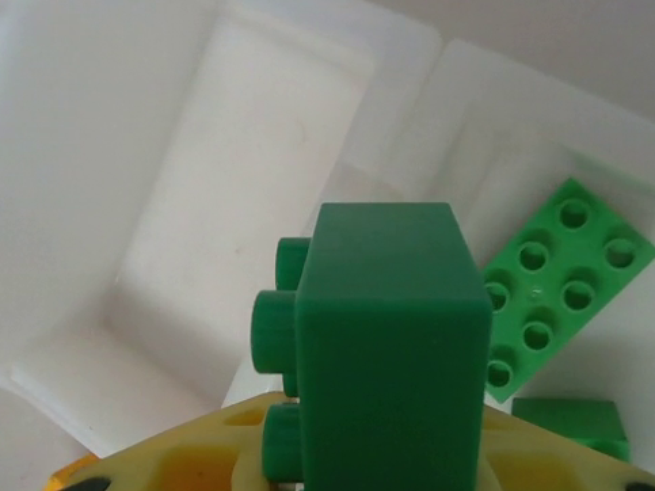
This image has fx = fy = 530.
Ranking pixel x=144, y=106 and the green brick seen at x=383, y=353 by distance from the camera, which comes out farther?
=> pixel x=144, y=106
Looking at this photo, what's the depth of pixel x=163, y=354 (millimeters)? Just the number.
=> 232
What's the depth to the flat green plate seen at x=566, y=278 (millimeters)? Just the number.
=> 145
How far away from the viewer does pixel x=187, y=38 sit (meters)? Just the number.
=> 0.200
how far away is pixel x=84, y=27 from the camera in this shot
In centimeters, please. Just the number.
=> 16.4
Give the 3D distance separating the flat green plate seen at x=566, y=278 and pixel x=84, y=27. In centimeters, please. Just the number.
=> 16.1
